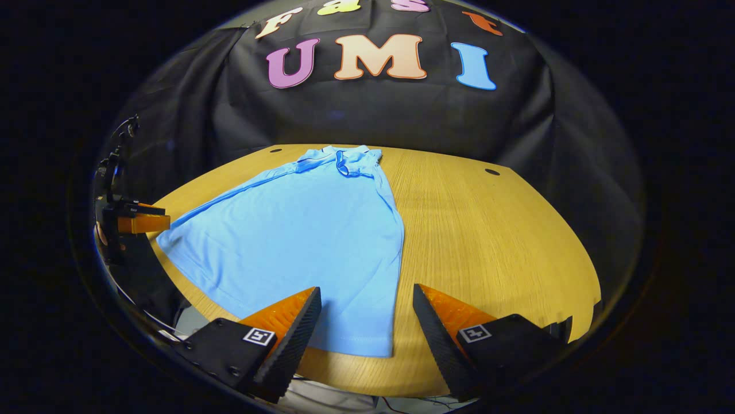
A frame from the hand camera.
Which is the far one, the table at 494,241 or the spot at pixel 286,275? The table at 494,241, by depth.
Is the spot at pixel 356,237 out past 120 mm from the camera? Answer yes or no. yes
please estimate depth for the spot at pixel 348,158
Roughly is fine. Roughly 49 cm.
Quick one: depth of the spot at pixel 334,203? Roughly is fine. The camera is 30 cm from the spot at pixel 334,203.
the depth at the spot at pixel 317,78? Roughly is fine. Close to 55 cm.
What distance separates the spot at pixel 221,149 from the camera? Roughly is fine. 81 cm from the camera.
